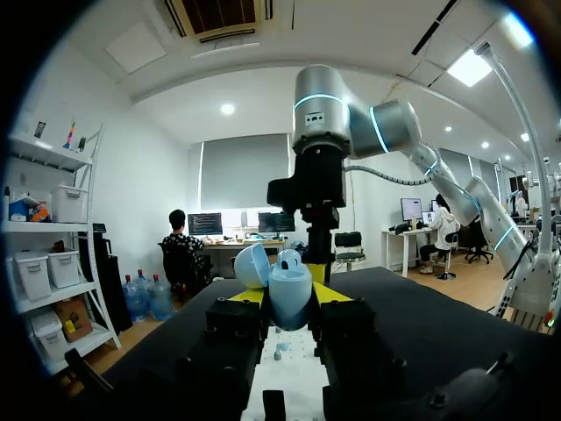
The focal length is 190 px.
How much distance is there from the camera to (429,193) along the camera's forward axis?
2.663m

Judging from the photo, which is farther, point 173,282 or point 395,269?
point 395,269

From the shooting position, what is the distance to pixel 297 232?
280.6 centimetres

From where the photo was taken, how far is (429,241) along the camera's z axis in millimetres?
2469

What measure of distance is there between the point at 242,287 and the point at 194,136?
293.9 centimetres

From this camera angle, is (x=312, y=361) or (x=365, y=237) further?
(x=365, y=237)

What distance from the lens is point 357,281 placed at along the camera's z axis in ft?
1.804

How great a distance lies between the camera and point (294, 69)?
144.0 centimetres

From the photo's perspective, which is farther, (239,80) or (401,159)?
(401,159)

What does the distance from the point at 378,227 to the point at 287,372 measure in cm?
278.8

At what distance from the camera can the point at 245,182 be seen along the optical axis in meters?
2.889

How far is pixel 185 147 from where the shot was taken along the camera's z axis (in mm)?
2786

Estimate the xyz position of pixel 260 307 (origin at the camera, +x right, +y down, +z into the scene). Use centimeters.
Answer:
(-1.4, 4.4, 7.9)

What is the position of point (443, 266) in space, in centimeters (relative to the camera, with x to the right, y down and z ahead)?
(227.0, 77.0, 194.4)

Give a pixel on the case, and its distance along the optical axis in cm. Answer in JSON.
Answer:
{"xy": [289, 297], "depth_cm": 9.2}

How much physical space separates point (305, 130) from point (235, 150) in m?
3.025

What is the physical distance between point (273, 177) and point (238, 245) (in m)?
1.239

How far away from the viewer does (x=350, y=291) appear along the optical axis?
47.6cm
